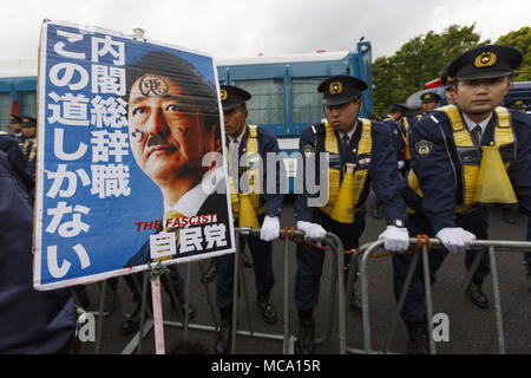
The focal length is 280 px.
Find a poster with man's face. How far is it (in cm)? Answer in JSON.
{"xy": [126, 156], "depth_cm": 88.6}
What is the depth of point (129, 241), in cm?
86.8
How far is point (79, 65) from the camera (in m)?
0.835
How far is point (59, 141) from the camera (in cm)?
79.6
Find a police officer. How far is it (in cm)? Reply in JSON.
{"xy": [338, 210], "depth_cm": 138.5}
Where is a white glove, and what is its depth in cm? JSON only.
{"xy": [456, 239], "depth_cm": 103.5}
